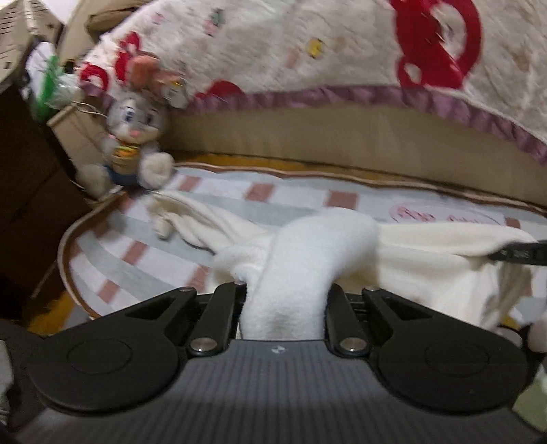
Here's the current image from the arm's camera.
Depth of the spot at pixel [139, 67] minus depth of the spot at pixel [215, 301]?
Answer: 460 mm.
Depth of the spot at pixel [113, 137] minus depth of the spot at pixel [381, 150]?
Answer: 128 mm.
Depth of the spot at pixel [84, 264] minus depth of the spot at pixel [405, 304]?
Answer: 480 mm.
The spot at pixel [203, 285] is how far from the camera?
Answer: 480 mm.
